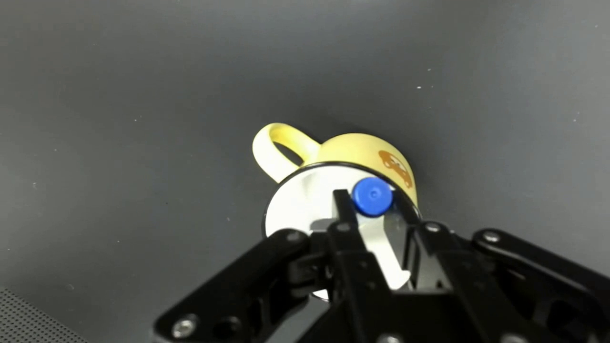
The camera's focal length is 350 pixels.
Operator: What distance is the spot at (224,138) from the camera at?
Robot: Roughly 30.3 centimeters
Operator: Is a yellow mug visible? Reply YES or NO.
Robot: YES
Operator: The spot at (145,40) vs the spot at (65,160): is the first one farther from the camera? Reply YES or NO.
Robot: NO
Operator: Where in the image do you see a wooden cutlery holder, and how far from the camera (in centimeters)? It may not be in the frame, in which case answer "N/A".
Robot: N/A
